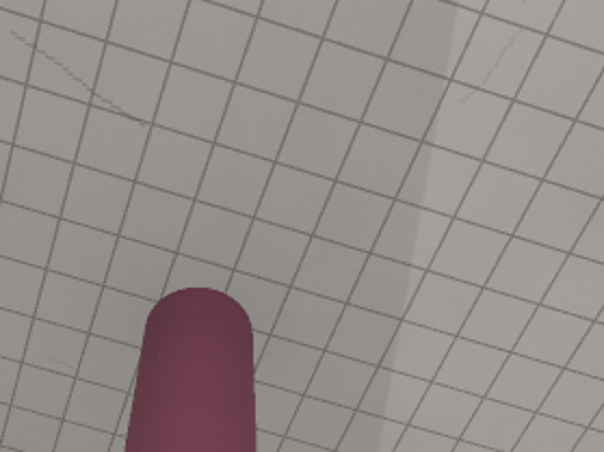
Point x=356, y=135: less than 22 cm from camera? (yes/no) Yes.
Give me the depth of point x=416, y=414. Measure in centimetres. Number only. 18.2
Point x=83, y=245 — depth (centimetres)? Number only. 16.2
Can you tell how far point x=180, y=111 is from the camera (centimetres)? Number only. 15.2
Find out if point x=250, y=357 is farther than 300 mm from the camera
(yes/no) No.
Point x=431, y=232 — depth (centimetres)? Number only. 16.5
